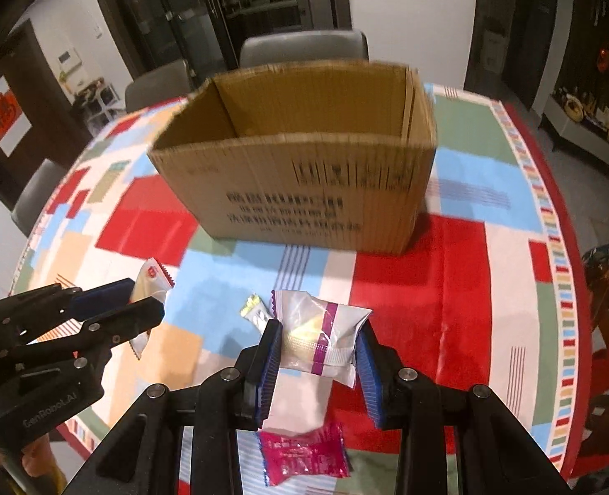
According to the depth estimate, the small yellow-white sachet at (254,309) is 0.25 m from the camera.
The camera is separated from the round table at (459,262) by 0.25 m.
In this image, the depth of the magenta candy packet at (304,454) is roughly 0.16 m.
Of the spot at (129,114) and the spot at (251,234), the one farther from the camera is the spot at (129,114).
